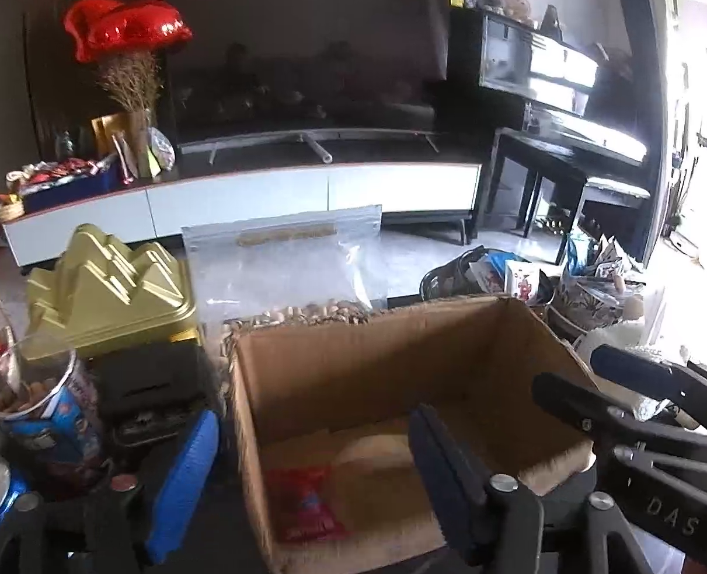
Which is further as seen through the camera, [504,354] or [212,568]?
[504,354]

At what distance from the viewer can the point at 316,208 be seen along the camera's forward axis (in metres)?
1.30

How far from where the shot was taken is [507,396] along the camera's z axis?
0.30 m

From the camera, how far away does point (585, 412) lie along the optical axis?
113 mm

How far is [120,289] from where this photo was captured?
0.948 feet

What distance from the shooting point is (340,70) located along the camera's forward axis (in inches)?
51.05

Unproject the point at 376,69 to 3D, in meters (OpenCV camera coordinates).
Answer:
(0.121, -0.934, 1.332)

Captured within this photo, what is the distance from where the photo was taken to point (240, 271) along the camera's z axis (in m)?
0.35

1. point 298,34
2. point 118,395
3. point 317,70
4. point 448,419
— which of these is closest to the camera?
point 118,395

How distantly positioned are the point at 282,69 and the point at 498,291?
1258 millimetres

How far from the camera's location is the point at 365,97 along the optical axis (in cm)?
139.8

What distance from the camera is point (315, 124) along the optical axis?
140.9cm

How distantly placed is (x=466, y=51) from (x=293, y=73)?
0.77m

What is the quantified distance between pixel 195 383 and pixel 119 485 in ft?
0.73

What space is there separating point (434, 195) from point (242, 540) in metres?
1.39

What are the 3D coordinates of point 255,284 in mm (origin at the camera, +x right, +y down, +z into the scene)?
(-101, -3, 361)

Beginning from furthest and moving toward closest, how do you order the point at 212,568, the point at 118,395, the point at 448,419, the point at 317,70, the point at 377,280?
1. the point at 317,70
2. the point at 377,280
3. the point at 448,419
4. the point at 118,395
5. the point at 212,568

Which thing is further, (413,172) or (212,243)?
(413,172)

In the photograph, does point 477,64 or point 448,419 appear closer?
point 448,419

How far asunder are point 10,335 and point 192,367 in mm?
226

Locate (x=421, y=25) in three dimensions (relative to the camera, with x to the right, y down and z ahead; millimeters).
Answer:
(329, -1148, 1245)

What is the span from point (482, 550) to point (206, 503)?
28.4cm

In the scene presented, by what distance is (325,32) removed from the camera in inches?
46.29
